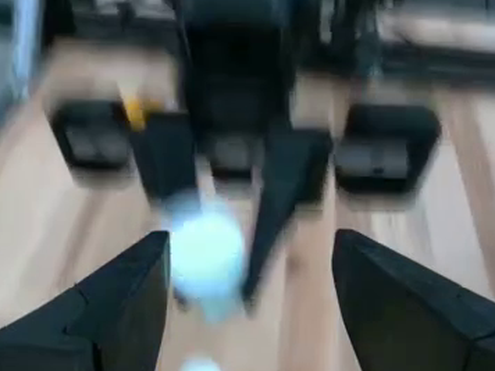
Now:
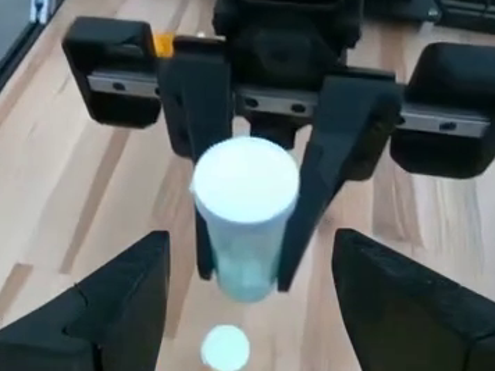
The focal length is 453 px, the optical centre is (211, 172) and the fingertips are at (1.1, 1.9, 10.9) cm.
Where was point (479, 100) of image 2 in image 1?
[396, 146]
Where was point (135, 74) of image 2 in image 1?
[110, 137]
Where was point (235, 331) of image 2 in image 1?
[207, 365]
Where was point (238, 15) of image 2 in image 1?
[197, 90]
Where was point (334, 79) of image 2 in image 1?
[278, 134]
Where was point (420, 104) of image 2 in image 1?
[353, 150]
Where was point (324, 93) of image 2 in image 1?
[271, 145]
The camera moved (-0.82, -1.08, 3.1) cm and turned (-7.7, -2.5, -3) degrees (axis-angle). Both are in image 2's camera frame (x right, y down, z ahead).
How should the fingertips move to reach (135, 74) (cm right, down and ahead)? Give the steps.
Match in image 1: (110, 137)
Lens distortion: small
With the camera's turn undone = (110, 137) rotated by (7.7, 2.5, 3) degrees = (132, 71)
Disparity in x = 132 − 135 = -3 px, too small to triangulate
Estimated depth ≈ 20.1 cm
Right of the camera = (x − centre x) × depth ÷ focal length = (135 − 211) × 20.1 ÷ 453 = -3.4 cm
Down from the camera = (y − centre y) × depth ÷ focal length = (74 − 172) × 20.1 ÷ 453 = -4.3 cm
Offset = (right, down, depth) − fingertips = (-3.4, -4.3, 20.1) − (1.1, 1.9, 10.9) = (-4.5, -6.2, 9.2) cm
If I closed now, would that point be between the fingertips? no
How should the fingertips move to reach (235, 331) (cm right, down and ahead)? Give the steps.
Match in image 1: (207, 365)
Lens distortion: small
With the camera's turn undone = (207, 365) rotated by (7.7, 2.5, 3) degrees = (218, 297)
Disparity in y = 297 − 331 = -34 px
Pixels from centre = 297 − 172 = 125 px
Depth = (focal length × move down − pixels from centre × move ahead) ÷ disparity = (453 × (-1.08) − 125 × 3.1) ÷ (-34) = (-489.24 − 387.5) ÷ (-34) = -876.74 ÷ (-34) = 25.8 cm
Right of the camera = (x − centre x) × depth ÷ focal length = (235 − 211) × 25.8 ÷ 453 = 1.4 cm
Down from the camera = (y − centre y) × depth ÷ focal length = (331 − 172) × 25.8 ÷ 453 = 9.1 cm
Offset = (right, down, depth) − fingertips = (1.4, 9.1, 25.8) − (1.1, 1.9, 10.9) = (0.3, 7.2, 14.9) cm
If I closed now, would that point be between the fingertips? no
